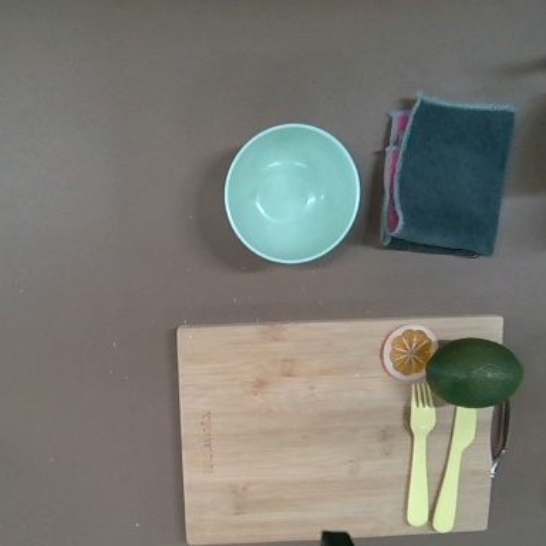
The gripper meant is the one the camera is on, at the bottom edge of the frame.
Sideways, where's the orange slice compared to the fingertips? 22.5 cm to the right
Self-check: in my camera frame, up or down to aim at the orange slice? up
By how much should the gripper move forward to bring its tips level with the orange slice? around 38.8 cm
